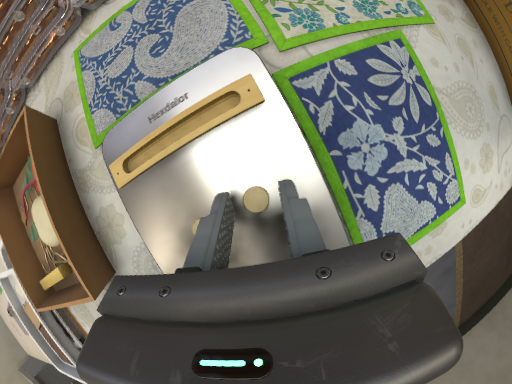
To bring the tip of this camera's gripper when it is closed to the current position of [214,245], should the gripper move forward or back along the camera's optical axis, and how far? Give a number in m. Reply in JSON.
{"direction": "back", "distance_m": 0.053}

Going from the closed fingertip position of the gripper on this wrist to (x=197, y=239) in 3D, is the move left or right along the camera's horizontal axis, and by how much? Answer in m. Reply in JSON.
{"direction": "left", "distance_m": 0.030}

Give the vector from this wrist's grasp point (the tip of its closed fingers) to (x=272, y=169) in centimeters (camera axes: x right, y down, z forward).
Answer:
(1.2, -2.1, 0.7)

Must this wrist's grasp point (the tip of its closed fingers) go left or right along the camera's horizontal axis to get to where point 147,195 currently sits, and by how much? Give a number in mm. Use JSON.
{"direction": "left", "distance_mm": 95}

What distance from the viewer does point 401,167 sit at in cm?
16.8

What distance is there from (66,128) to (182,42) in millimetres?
182

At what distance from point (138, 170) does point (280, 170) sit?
0.112 metres

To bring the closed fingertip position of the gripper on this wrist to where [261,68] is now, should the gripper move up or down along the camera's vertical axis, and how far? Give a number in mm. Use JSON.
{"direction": "up", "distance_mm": 100}

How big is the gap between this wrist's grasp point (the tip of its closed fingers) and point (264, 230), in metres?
0.031

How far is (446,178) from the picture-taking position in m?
0.165

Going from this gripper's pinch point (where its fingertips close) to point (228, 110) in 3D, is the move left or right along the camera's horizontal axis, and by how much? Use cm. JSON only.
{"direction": "left", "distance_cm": 2.0}

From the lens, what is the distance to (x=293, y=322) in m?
0.044

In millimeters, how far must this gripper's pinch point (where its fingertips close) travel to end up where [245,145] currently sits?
40

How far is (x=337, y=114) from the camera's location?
165 mm

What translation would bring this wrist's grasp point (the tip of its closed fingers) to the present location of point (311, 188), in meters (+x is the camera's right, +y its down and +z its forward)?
(0.042, -0.007, 0.007)

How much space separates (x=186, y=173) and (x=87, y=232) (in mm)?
157

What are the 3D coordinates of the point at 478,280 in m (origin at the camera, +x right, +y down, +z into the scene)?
(1.795, 0.714, 0.944)

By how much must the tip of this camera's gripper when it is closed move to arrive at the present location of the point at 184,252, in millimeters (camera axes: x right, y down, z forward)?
(-63, 49, 25)

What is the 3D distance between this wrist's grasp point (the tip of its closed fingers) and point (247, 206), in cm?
1.1

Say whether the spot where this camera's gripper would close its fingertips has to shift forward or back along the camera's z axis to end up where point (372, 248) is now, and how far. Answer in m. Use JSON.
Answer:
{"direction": "back", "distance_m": 0.095}
